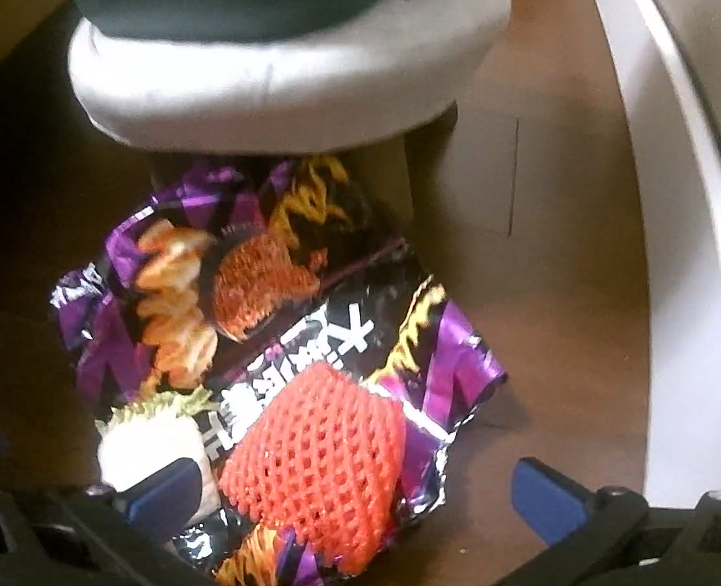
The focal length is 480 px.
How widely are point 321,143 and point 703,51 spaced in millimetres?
263

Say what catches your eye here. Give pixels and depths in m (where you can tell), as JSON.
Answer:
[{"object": "red foam net", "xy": [316, 478]}, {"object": "white curved wall", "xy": [688, 232], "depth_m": 0.230}, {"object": "grey chair seat", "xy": [285, 61], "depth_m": 0.184}]

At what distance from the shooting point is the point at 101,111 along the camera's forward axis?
20.5cm

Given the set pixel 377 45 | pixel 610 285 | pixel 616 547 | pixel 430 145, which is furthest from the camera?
pixel 430 145

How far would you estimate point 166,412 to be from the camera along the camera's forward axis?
0.246 m

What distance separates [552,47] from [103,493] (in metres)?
0.580

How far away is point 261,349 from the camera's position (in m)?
0.266

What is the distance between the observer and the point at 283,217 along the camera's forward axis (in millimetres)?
243

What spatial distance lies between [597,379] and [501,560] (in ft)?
0.432

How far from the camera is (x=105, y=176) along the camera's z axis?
0.431m

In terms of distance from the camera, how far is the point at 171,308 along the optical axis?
0.241 m

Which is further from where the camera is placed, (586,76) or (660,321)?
(586,76)

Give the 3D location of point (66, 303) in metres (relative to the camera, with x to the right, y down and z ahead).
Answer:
(-0.153, 0.001, 0.218)

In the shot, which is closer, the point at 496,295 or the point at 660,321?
the point at 660,321

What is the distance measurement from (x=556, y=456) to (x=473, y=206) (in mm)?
196

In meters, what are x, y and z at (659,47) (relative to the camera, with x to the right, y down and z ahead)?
(0.242, -0.211, 0.306)

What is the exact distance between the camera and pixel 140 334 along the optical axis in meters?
0.237

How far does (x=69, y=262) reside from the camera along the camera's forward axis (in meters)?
0.392
